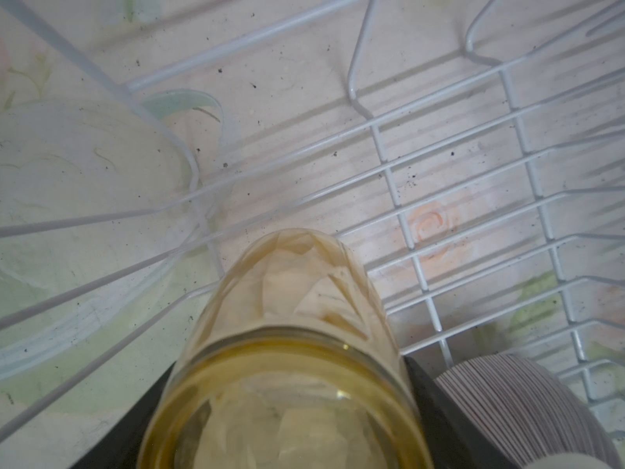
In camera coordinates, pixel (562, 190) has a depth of 17.7 cm.
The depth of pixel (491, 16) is 17.6 cm.
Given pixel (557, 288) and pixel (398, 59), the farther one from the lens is pixel (557, 288).
